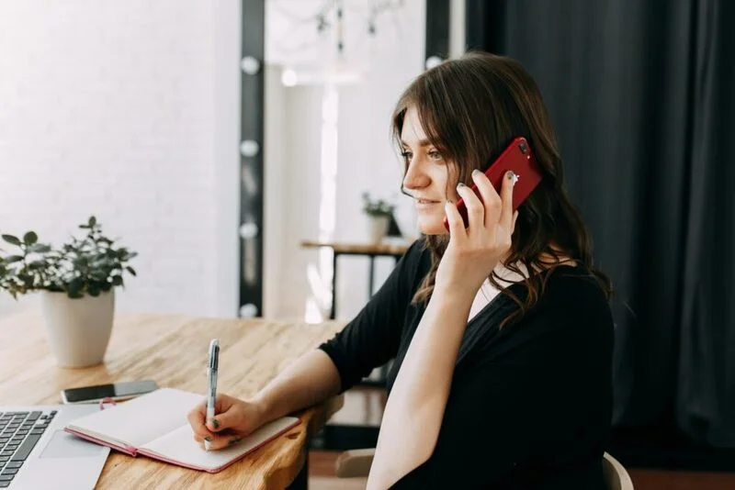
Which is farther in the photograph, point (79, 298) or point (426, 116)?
point (79, 298)

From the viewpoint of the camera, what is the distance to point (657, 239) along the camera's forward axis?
8.20 ft

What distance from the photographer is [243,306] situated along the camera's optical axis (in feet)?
10.0

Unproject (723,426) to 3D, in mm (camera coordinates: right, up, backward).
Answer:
(1231, -627, -2426)

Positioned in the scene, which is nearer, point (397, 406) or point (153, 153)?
point (397, 406)

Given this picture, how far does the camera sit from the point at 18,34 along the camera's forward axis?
2.88m

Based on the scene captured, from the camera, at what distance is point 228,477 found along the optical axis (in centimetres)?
96

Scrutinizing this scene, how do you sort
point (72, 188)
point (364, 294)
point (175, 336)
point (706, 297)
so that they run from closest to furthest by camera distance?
point (175, 336)
point (706, 297)
point (72, 188)
point (364, 294)

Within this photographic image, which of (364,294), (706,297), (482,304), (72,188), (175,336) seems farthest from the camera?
(364,294)

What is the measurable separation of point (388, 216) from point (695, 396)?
4.85ft

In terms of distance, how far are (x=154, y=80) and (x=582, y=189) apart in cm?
182

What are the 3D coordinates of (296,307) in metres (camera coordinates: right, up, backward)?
(-0.38, -0.33, -3.73)

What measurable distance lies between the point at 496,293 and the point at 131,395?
0.67 meters

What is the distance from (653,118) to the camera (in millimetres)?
2461

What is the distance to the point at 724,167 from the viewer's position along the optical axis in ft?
7.88

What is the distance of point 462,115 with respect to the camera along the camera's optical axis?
44.1 inches

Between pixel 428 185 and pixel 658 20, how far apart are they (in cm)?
166

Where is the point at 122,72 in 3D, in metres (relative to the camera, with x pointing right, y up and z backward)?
(-1.04, 0.73, -2.97)

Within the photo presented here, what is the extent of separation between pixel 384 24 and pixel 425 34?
48cm

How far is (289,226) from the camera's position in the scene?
3.77 meters

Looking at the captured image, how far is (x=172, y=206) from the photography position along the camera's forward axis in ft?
10.1

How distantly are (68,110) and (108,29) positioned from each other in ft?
1.25

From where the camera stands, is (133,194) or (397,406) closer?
(397,406)
